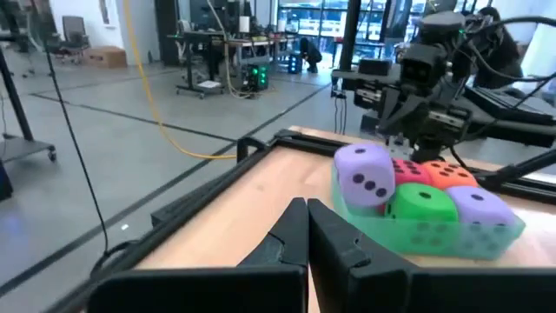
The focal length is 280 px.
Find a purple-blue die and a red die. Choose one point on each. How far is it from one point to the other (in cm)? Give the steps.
Purple-blue die: pixel (363, 165), depth ≈ 40.4 cm
Red die: pixel (410, 172), depth ≈ 44.8 cm
Gap across the image ≈ 8.9 cm
Depth gap = 44.8 - 40.4 = 4.4 cm
Straight-line distance = sqrt(gap across the image^2 + depth gap^2) = sqrt(8.9^2 + 4.4^2) = 9.9 cm
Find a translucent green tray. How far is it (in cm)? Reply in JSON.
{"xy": [412, 237], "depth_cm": 39.2}
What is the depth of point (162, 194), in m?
1.92
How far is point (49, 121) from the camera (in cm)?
304.6
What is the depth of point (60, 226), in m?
1.58
